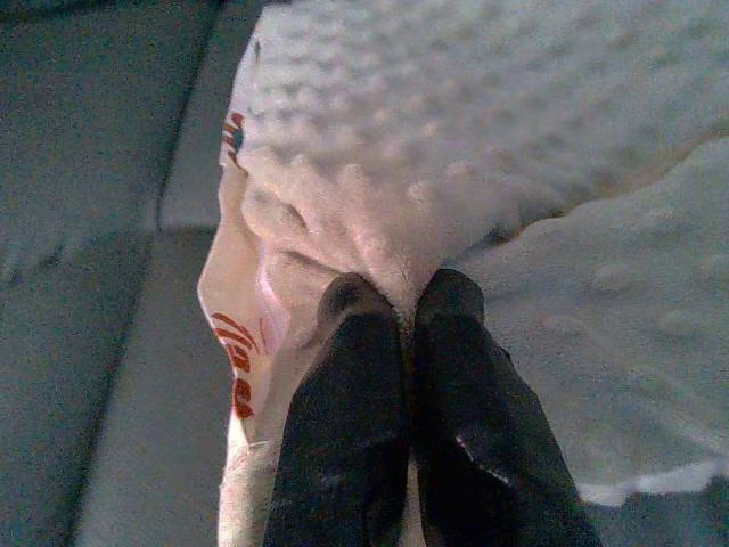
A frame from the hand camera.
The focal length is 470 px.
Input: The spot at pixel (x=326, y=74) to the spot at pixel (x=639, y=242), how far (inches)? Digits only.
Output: 4.4
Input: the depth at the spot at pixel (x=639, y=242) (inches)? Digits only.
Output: 4.3
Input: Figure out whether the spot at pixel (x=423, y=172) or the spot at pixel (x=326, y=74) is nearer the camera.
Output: spot at pixel (x=423, y=172)
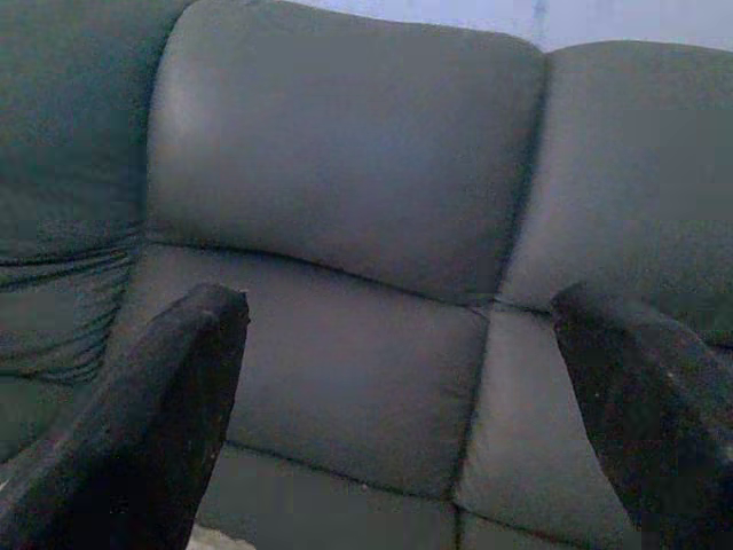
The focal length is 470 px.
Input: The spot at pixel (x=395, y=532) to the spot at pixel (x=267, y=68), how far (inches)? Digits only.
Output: 23.4
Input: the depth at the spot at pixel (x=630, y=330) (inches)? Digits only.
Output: 2.9
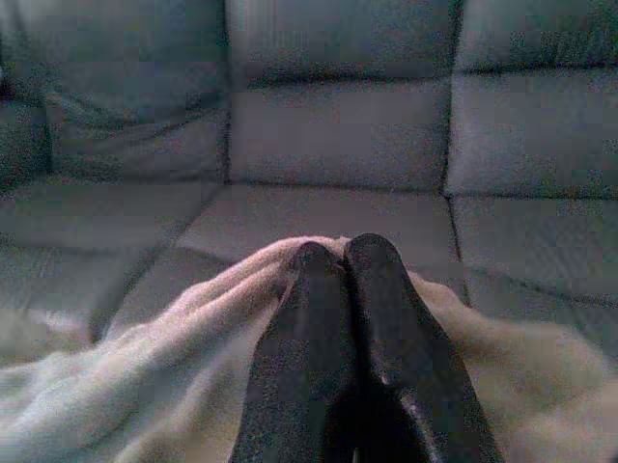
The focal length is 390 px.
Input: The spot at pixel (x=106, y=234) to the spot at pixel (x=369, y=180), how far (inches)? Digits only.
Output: 23.5
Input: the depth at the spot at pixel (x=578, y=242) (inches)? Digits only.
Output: 27.9
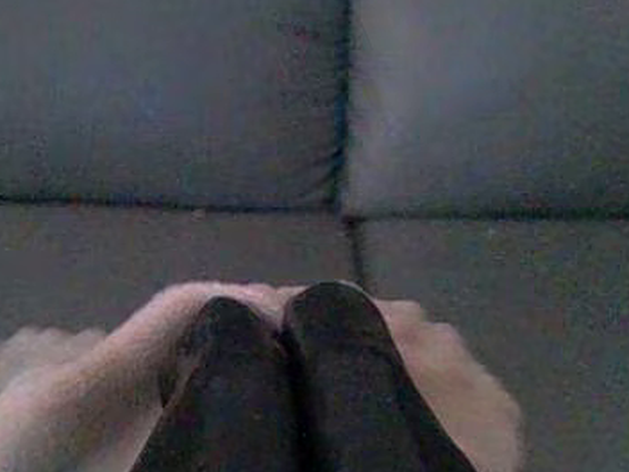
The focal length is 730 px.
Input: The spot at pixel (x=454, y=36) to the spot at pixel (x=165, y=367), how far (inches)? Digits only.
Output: 21.0
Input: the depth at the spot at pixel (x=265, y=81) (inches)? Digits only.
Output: 23.1
